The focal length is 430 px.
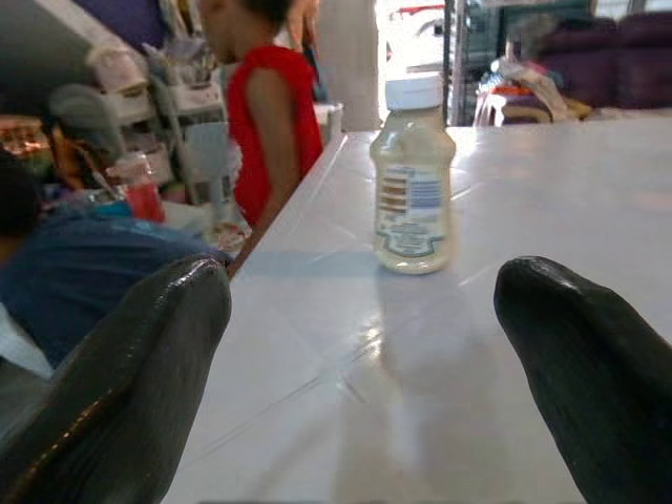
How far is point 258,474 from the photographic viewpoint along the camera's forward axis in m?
0.175

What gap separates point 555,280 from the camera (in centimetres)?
8.1

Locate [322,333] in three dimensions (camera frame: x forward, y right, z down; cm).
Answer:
(25.6, -1.0, 4.8)

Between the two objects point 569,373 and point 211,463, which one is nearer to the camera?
point 569,373

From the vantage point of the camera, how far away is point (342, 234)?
38.8 centimetres

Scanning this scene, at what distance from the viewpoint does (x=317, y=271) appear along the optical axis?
1.072ft

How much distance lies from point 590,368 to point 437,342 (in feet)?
0.577

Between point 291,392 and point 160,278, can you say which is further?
point 291,392

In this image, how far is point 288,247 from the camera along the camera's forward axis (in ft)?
1.223

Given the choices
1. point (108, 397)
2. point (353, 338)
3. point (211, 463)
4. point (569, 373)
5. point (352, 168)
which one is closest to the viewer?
point (108, 397)

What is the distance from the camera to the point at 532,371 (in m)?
0.090

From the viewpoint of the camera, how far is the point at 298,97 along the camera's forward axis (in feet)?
2.594

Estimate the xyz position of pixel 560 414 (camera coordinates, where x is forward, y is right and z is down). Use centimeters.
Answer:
(7.9, 4.1, 3.0)

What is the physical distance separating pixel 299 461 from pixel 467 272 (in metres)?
0.184

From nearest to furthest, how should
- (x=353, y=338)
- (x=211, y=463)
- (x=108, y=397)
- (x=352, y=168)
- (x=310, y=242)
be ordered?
(x=108, y=397), (x=211, y=463), (x=353, y=338), (x=310, y=242), (x=352, y=168)

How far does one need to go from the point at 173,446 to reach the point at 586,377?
2.73 inches

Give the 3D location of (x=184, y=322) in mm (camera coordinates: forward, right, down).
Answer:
(74, -27, 12)

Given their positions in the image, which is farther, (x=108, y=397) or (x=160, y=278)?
(x=160, y=278)

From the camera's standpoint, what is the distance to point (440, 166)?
0.271 metres

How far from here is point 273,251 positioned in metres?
0.366

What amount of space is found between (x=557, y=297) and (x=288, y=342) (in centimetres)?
19.0

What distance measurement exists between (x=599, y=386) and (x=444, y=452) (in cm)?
12.7

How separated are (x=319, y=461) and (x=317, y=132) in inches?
28.76
